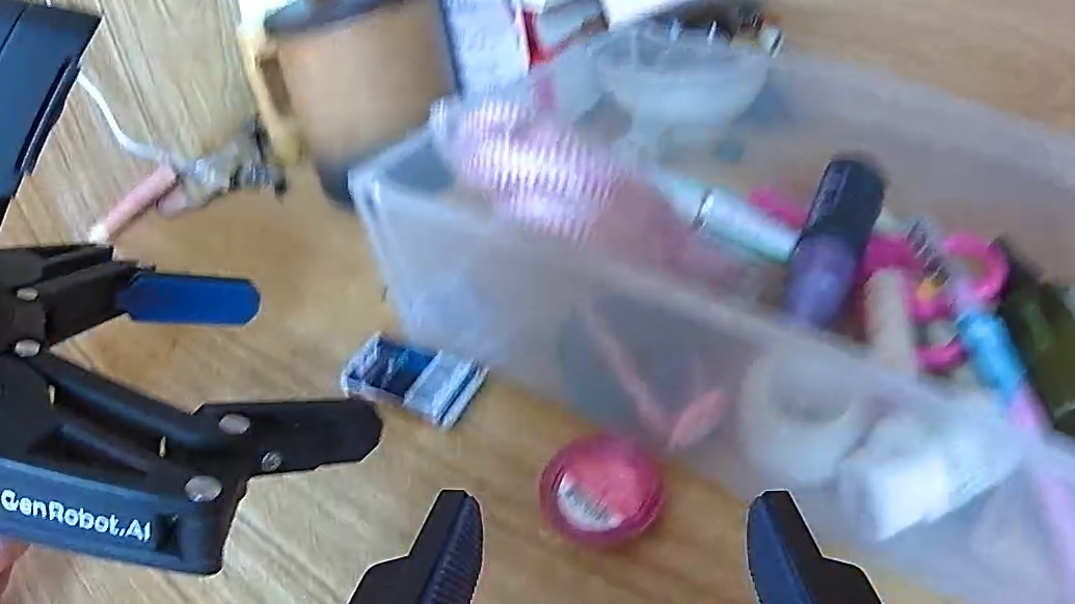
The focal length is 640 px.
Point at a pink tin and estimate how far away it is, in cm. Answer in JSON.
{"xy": [605, 488], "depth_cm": 18.1}
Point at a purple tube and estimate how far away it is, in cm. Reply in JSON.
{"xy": [831, 232], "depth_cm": 21.4}
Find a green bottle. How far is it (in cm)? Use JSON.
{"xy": [1062, 356], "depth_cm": 15.9}
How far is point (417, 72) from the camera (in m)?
0.281
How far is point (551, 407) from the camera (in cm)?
21.7
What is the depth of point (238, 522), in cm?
19.0
